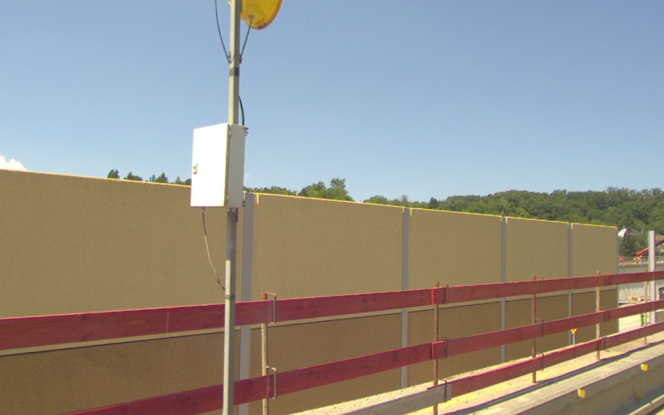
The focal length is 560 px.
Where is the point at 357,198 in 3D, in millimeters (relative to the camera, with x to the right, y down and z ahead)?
(539, -176, 12717)

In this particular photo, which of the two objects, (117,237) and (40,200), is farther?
(117,237)

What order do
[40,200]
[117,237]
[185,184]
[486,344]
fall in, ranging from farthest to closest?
[486,344], [185,184], [117,237], [40,200]

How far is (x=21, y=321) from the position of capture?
7292 millimetres

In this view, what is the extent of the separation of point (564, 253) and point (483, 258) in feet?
18.1

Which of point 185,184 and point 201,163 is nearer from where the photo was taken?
point 201,163

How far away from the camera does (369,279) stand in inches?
509

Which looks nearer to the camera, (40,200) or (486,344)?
(40,200)

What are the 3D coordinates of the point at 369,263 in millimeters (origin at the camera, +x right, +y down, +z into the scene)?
(827, 1226, 12967)

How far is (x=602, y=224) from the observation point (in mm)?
23659

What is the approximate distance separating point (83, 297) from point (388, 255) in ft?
24.6

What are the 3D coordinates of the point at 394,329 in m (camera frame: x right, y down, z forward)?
(1.45, 2.79, 13.52)

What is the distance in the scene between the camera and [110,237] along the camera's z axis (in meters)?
8.38

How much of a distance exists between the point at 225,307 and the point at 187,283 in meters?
0.90

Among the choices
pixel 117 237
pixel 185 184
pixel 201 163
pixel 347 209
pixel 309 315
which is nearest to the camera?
pixel 201 163

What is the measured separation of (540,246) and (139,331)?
14.6 metres

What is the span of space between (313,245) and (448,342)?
5490 millimetres

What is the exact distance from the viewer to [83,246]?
26.3ft

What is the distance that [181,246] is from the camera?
9.31 meters

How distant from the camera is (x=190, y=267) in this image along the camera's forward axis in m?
9.41

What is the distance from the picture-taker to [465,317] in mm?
15819

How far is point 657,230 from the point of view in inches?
1145

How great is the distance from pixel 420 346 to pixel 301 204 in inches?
203
